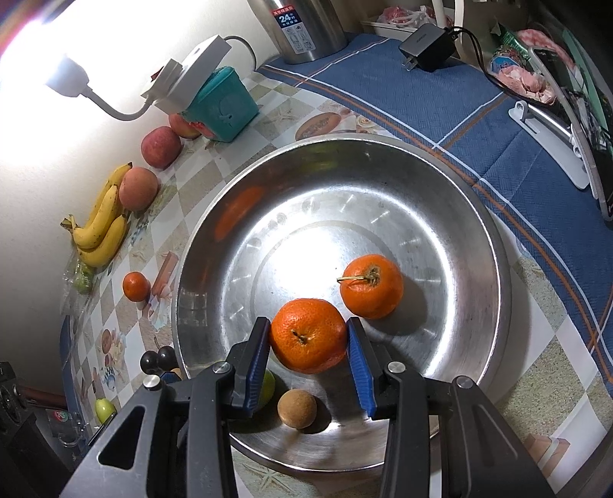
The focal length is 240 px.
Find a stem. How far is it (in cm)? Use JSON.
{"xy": [358, 278], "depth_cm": 12.1}
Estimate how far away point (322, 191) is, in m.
0.185
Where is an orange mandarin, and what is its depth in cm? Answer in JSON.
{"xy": [308, 335], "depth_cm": 10.3}
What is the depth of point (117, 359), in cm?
24.5
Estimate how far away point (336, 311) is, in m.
0.114
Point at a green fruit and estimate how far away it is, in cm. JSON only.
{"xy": [268, 387], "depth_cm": 14.4}
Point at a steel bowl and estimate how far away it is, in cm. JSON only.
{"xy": [479, 215], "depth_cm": 10.3}
